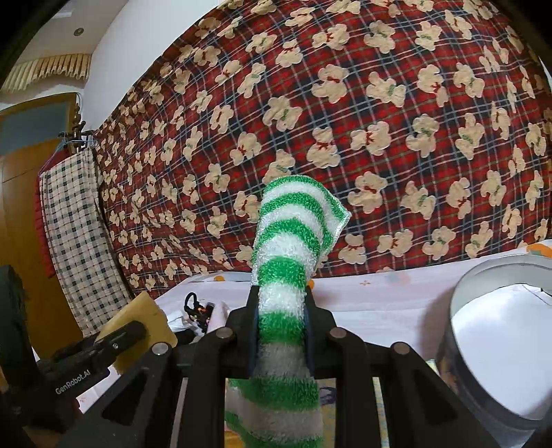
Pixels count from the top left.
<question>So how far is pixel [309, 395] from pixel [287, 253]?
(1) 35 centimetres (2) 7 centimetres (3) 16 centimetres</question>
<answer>2</answer>
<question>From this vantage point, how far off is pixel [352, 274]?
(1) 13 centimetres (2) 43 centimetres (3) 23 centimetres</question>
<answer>2</answer>
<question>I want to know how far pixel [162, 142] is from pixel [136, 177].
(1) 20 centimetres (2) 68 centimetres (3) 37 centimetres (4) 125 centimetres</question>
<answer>1</answer>
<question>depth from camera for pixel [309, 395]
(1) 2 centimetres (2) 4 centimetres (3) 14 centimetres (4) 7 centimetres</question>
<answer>4</answer>
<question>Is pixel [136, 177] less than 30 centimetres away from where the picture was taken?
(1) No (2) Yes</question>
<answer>1</answer>
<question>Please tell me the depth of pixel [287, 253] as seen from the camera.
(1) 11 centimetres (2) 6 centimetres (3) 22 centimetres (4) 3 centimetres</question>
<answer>1</answer>
